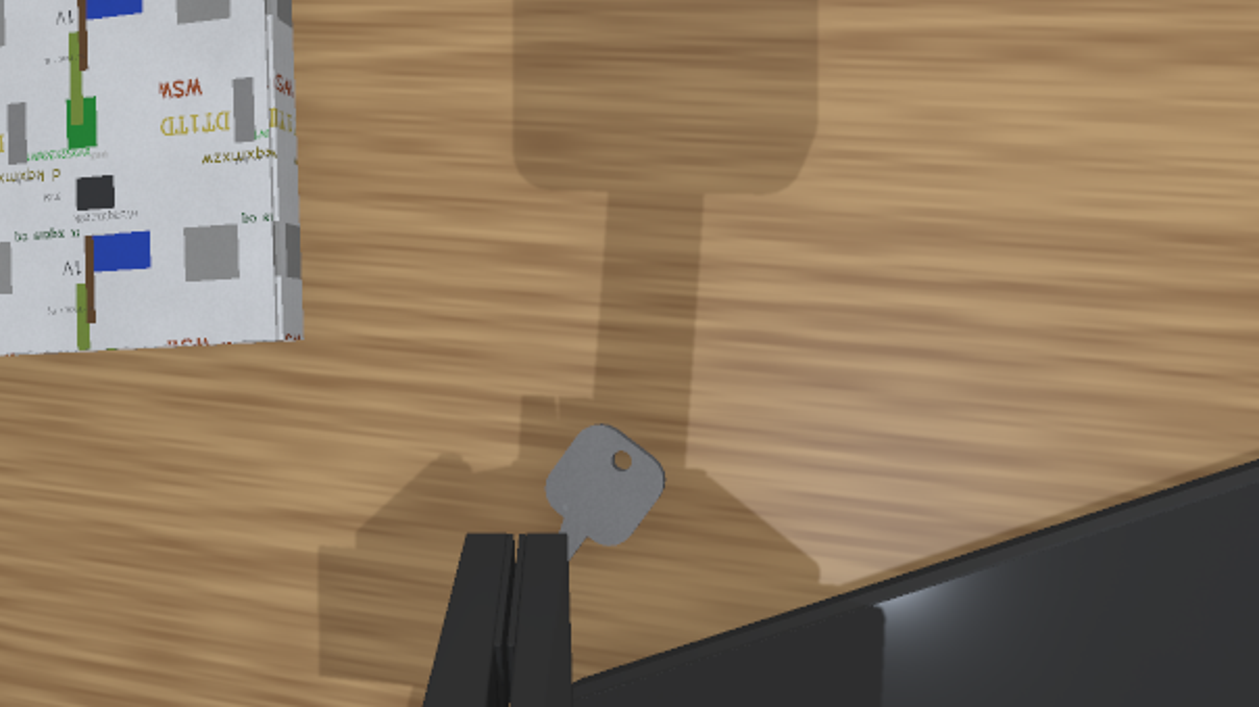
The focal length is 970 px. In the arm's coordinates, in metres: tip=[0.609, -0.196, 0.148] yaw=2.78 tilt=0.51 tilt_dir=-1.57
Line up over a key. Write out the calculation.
Key: pixel (603, 486)
Going straight down, the gripper lands at: (602, 504)
Gap right in the picture: about 0.000 m
Gap up in the picture: about 0.003 m
Picture right, in the arm's axes = (cos(yaw), sin(yaw)) = (cos(2.78), sin(2.78)) = (-0.935, 0.354)
Picture up, in the arm's axes = (-sin(yaw), cos(yaw)) = (-0.354, -0.935)
Move = gap right * picture right + gap up * picture up = 0.000 * (-0.935, 0.354) + 0.003 * (-0.354, -0.935) = (-0.001, -0.003) m
New position = tip + move = (0.609, -0.196) + (-0.001, -0.003) = (0.608, -0.199) m
Distance to move = sqrt((-0.001)^2 + (-0.003)^2) = 0.003 m
Already lined up (within 0.02 m)? 0.003 < 0.02, so yes
